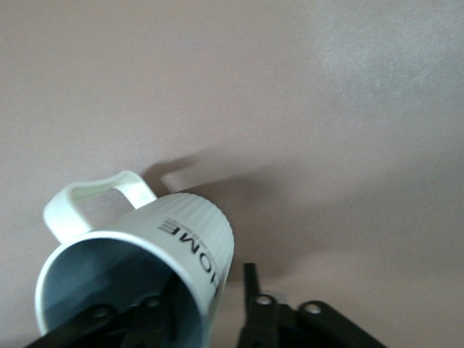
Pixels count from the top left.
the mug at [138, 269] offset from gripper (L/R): Left: 5.0 centimetres
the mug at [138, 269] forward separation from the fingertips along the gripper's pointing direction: 1.7 centimetres
